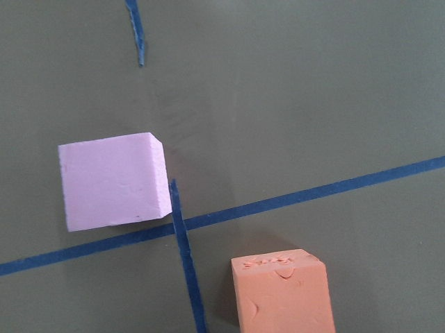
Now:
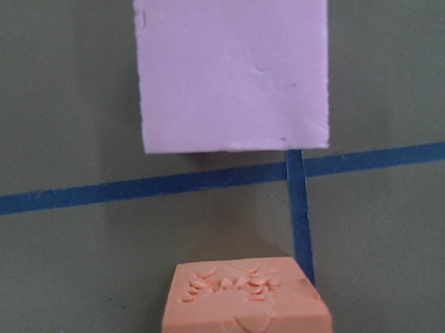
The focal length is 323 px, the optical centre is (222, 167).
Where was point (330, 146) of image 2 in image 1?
[199, 210]
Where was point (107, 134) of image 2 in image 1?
[62, 219]
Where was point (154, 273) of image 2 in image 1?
[96, 304]
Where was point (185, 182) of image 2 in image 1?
[112, 242]
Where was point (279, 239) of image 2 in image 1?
[174, 272]
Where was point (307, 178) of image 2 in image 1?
[187, 231]
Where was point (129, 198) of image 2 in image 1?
[78, 256]
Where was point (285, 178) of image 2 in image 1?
[174, 233]
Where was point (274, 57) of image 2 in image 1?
[128, 177]
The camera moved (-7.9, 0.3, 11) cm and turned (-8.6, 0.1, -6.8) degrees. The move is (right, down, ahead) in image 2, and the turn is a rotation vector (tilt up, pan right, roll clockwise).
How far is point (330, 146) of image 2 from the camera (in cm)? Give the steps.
Match in image 1: (199, 210)
Lens distortion: small
With the camera's turn undone = (199, 210) rotated by (8.6, -0.1, 6.8) degrees = (197, 158)
Shift in x = 197 - 330 = -133 px
Pixels from centre = 197 - 222 = -25 px
Depth = (focal length × move right - pixels from centre × move ahead) / shift = (323 × (-7.9) - (-25) × 11) / (-133) = (-2551.7 - (-275)) / (-133) = -2276.7 / (-133) = 17.1 cm
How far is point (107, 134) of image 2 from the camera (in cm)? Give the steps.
Match in image 1: (62, 219)
Lens distortion: small
With the camera's turn undone = (62, 219) rotated by (8.6, -0.1, 6.8) degrees = (61, 151)
Shift in x = 61 - 107 = -46 px
Pixels from centre = 61 - 222 = -161 px
Depth = (focal length × move right - pixels from centre × move ahead) / shift = (323 × (-7.9) - (-161) × 11) / (-46) = (-2551.7 - (-1771)) / (-46) = -780.7 / (-46) = 17.0 cm
